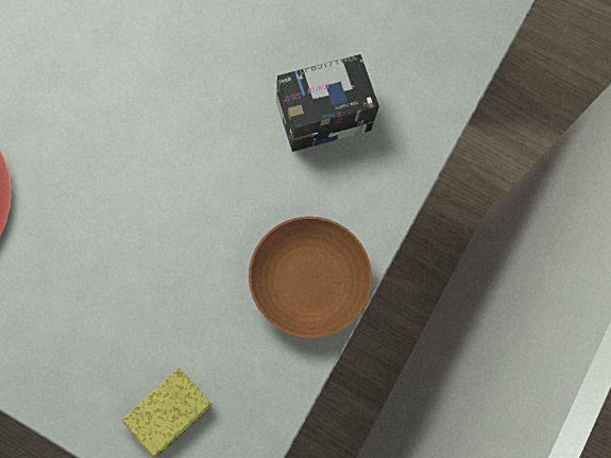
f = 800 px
Give the 3D distance separating the bowl at (309, 276) and the point at (362, 336).
A) 881 millimetres
B) 512 millimetres
C) 1517 millimetres
A)
So how far is the point at (335, 182) from the sponge at (167, 412)?
A) 204 millimetres
B) 588 millimetres
C) 346 millimetres
C)
From where this photo was taken, how far away is the point at (335, 182)?
A) 1015 millimetres
B) 659 millimetres
A)
Tell me the distance from the camera to the bowl at (309, 276).
A) 976 millimetres
B) 1704 millimetres
C) 2973 millimetres
A)
